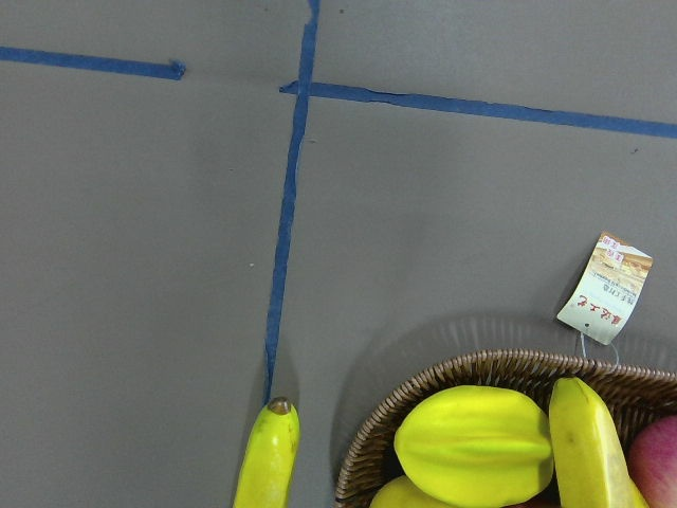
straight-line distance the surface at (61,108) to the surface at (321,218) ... 20.8 centimeters
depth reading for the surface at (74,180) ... 36.2 centimeters
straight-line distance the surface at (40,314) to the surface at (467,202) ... 32.8 centimeters
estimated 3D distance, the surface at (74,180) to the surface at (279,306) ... 17.8 centimeters
